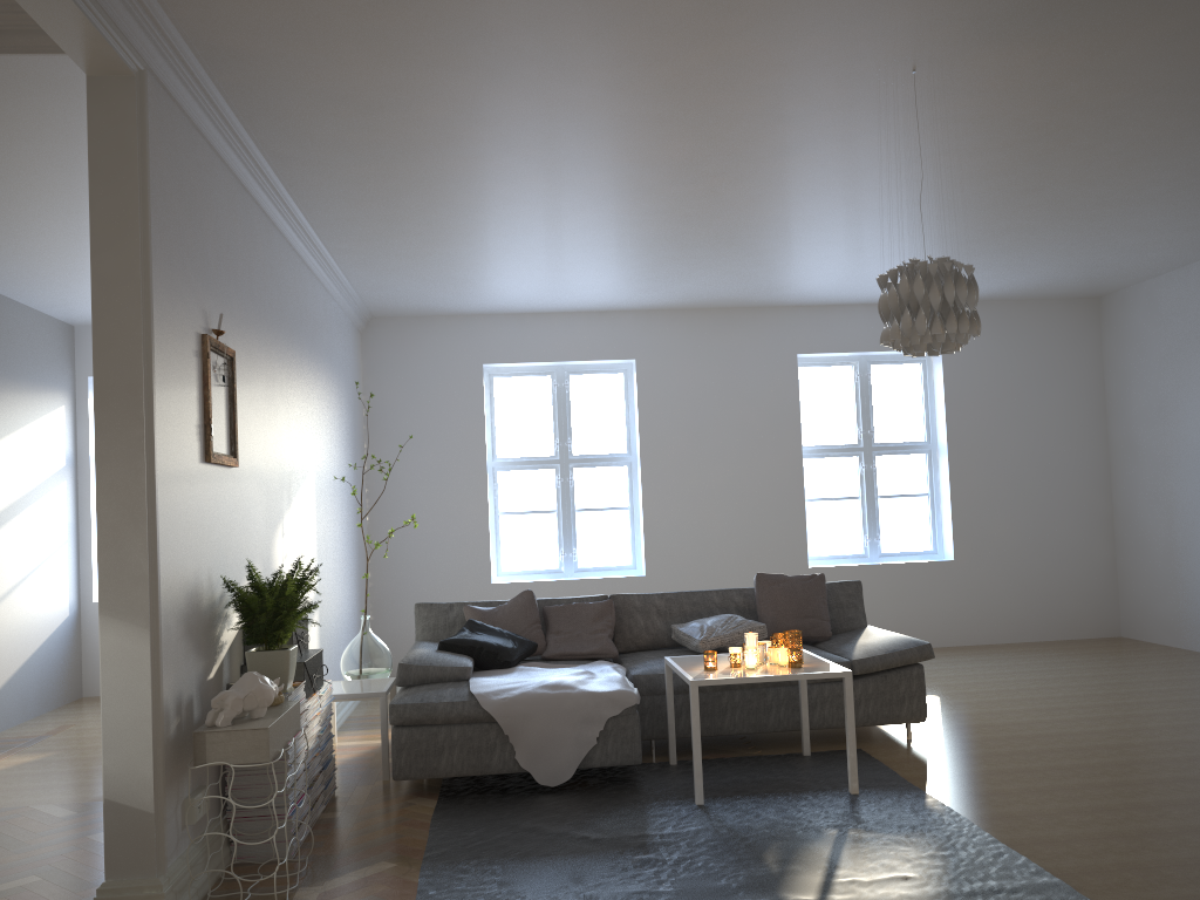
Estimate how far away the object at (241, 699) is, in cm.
342.6
